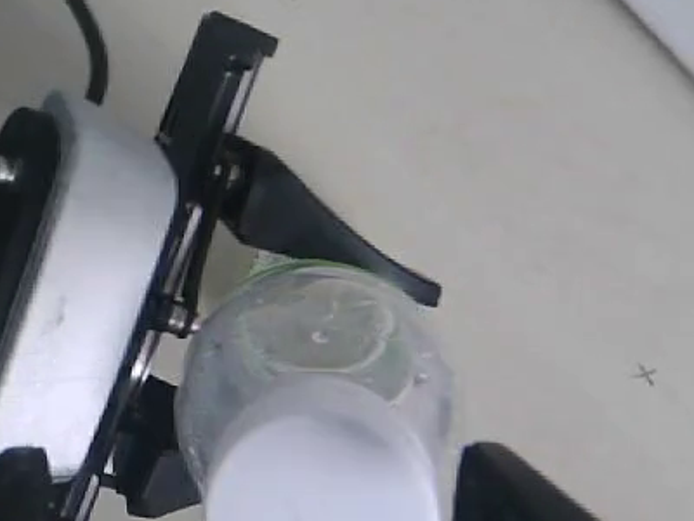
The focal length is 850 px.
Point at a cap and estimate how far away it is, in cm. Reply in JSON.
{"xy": [321, 499], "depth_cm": 13.8}
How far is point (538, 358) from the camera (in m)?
0.35
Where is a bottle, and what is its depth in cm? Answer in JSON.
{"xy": [313, 398], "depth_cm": 14.5}
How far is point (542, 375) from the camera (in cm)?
35.1
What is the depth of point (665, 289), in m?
0.35
